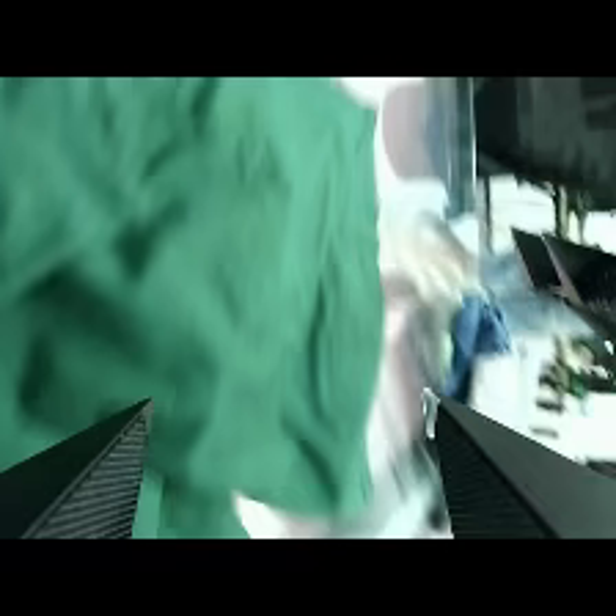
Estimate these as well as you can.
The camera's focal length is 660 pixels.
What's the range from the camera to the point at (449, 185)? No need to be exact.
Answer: It's roughly 105 centimeters from the lens.
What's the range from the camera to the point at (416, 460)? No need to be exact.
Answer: It's roughly 94 centimeters from the lens.
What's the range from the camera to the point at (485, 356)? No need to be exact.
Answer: It's roughly 97 centimeters from the lens.
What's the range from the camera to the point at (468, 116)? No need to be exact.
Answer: It's roughly 111 centimeters from the lens.
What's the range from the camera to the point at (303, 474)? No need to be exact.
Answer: It's roughly 57 centimeters from the lens.
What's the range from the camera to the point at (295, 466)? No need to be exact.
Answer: It's roughly 56 centimeters from the lens.
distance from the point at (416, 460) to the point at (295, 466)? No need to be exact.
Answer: About 42 centimeters.
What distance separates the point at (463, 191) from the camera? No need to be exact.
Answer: Depth: 110 centimeters.
